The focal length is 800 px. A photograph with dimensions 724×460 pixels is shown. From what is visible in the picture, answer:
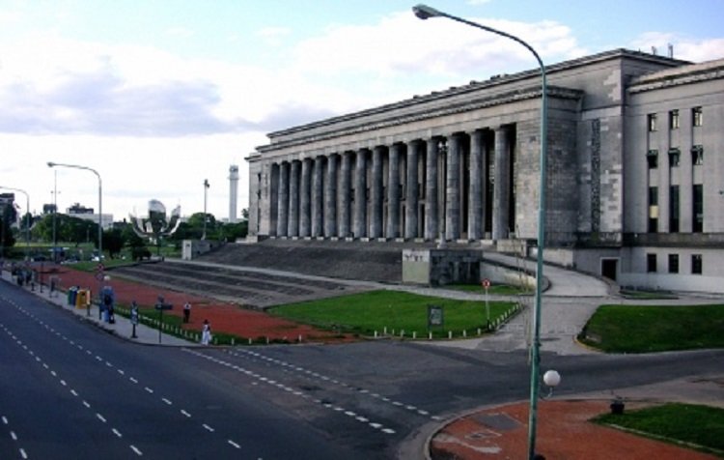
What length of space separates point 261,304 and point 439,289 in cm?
1603

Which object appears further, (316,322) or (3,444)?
(316,322)

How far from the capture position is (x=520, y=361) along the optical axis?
40719 millimetres

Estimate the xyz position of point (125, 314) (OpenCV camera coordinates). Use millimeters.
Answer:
(-19598, 7014, 66750)

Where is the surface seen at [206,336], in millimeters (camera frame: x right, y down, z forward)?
(-9170, 6274, 47281)

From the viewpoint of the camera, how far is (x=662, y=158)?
74.7m

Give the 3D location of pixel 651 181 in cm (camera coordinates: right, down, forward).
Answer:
(2745, -463, 7631)

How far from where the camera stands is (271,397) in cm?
3131

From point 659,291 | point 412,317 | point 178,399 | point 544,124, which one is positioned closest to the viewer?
point 544,124

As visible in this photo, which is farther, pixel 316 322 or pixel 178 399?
pixel 316 322

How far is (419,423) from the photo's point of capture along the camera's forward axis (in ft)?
89.9

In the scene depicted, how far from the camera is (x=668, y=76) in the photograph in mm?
73438

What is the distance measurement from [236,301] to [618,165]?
39086mm

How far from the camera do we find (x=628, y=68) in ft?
258

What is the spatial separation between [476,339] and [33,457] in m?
30.4

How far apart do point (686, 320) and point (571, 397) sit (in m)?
22.1

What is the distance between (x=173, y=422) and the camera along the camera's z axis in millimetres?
26281

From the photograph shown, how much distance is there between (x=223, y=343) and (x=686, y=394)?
26.5 meters

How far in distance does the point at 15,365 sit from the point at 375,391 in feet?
59.1

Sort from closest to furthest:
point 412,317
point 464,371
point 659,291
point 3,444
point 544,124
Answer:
point 544,124
point 3,444
point 464,371
point 412,317
point 659,291

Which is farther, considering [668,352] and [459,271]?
[459,271]

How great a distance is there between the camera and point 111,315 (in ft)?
199

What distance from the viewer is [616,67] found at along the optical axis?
258ft
